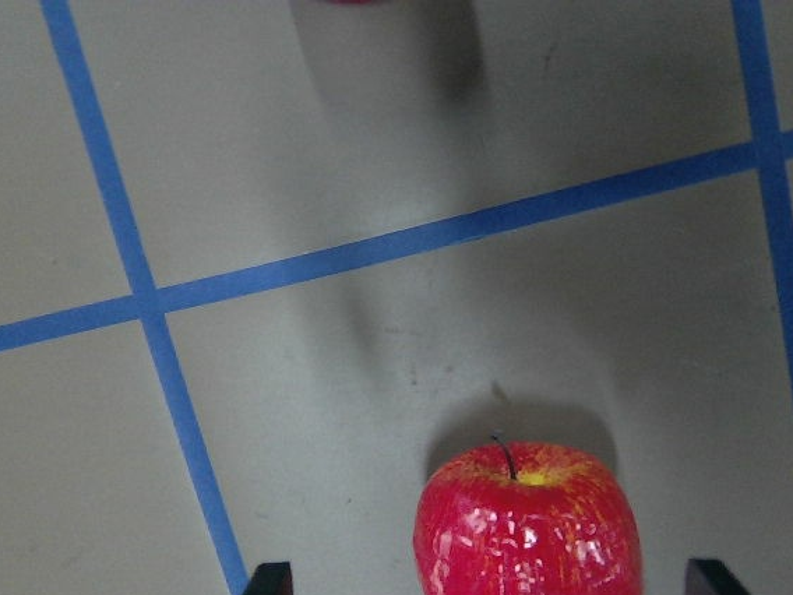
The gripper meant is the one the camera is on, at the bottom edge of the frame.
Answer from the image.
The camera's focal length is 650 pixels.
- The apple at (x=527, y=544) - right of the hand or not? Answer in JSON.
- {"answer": true}
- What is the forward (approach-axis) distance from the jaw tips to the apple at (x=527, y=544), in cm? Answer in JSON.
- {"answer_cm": 3.8}
